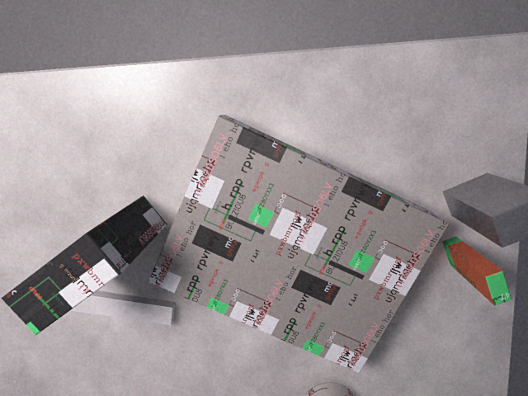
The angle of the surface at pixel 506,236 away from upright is 90 degrees.
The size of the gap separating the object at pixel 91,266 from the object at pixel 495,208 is 23.8 cm.
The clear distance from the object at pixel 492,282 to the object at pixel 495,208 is 1.9 cm.
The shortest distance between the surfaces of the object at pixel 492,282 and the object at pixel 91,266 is 24.1 cm.
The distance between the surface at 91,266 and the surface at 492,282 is 26.6 cm.
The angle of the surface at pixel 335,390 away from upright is 0 degrees.
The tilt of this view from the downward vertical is 13 degrees.
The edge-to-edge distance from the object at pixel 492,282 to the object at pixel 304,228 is 2.0 cm.
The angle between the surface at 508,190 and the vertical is 0 degrees.
